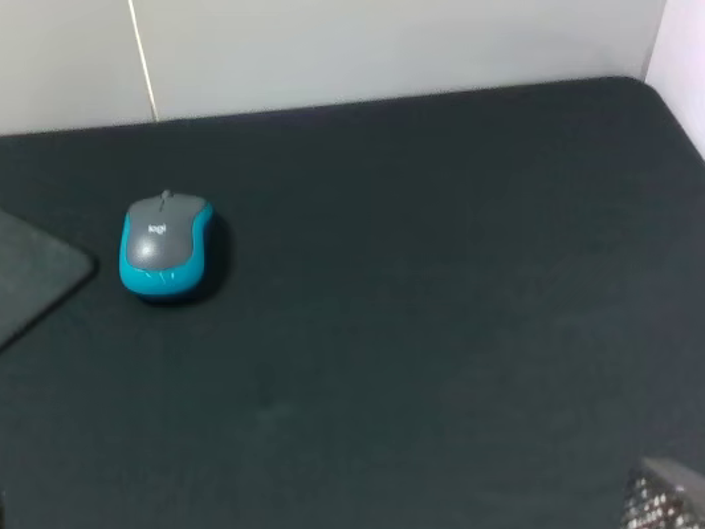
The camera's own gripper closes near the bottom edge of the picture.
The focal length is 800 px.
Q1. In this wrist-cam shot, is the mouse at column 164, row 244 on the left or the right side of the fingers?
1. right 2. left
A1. 2

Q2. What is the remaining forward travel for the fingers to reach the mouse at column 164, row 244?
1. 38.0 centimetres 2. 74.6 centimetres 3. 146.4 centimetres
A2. 1

